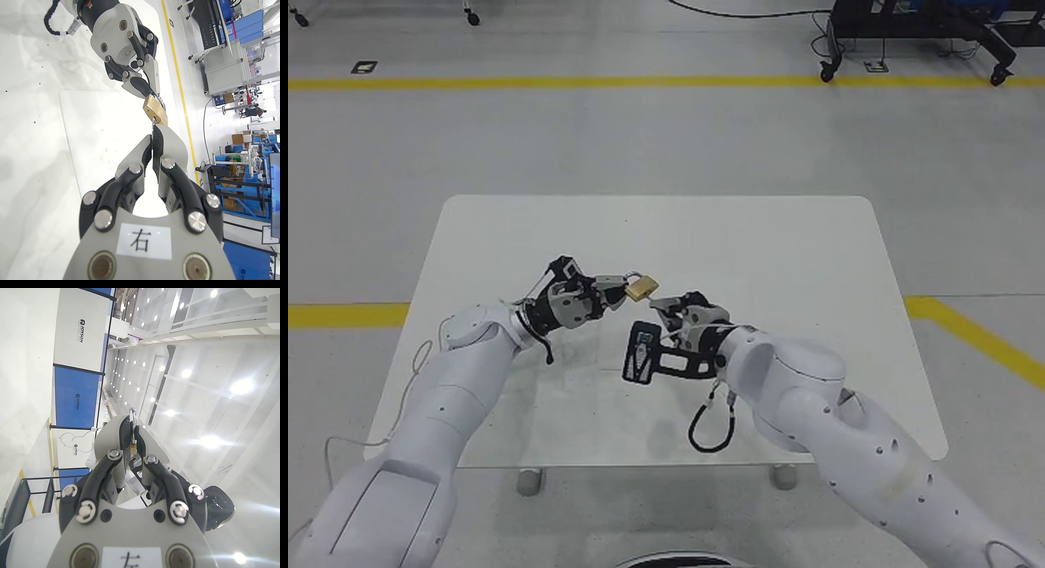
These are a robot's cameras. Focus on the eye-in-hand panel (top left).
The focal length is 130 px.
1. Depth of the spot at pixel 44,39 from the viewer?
0.23 metres
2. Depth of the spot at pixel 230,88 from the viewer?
2.25 metres
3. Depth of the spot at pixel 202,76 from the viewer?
2.48 metres
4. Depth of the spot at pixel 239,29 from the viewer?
3.71 metres
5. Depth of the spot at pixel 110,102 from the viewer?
0.32 metres
